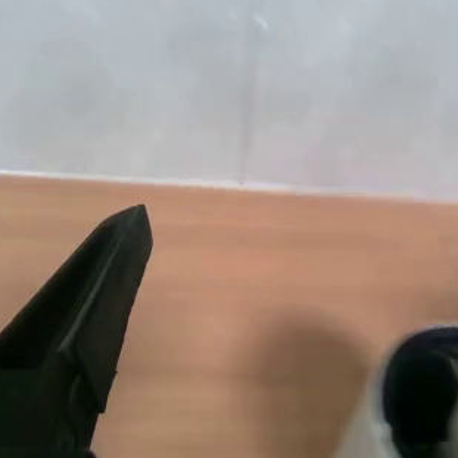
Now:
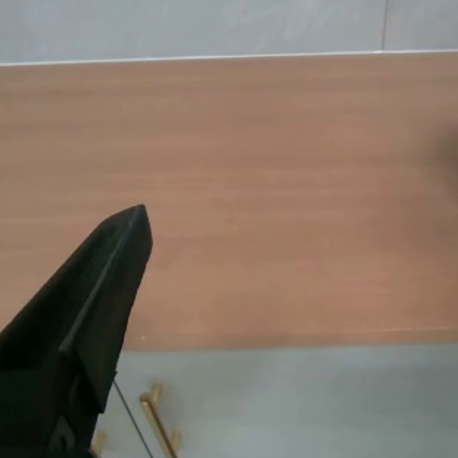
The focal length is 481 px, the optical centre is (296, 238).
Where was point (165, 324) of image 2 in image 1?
out of view
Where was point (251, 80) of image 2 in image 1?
[81, 218]
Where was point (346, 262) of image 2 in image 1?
out of view
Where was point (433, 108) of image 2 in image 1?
[272, 282]
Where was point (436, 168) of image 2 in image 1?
[249, 386]
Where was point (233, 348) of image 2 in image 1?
out of view
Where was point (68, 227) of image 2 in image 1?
out of view
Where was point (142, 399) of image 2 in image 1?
out of view
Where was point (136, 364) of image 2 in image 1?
out of view
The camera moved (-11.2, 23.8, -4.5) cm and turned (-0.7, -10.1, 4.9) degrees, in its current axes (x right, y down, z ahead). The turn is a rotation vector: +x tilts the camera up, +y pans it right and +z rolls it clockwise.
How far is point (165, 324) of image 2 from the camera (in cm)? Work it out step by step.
In image 1: out of view, so can't triangulate
Depth ≈ 38.7 cm
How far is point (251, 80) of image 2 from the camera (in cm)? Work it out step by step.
In image 1: (81, 218)
Lens distortion: small
Corrected for the turn = (81, 218) rotated by (0.7, 10.1, -4.9) degrees = (175, 227)
Disparity in y = 227 - 80 = 147 px
Pixels from centre = 227 - 238 = -11 px
Depth = (focal length · move down - pixels from centre · move ahead) / disparity = (481 · 23.8 - (-11) · (-4.5)) / 147 = (11447.8 - 49.5) / 147 = 11398.3 / 147 = 77.5 cm
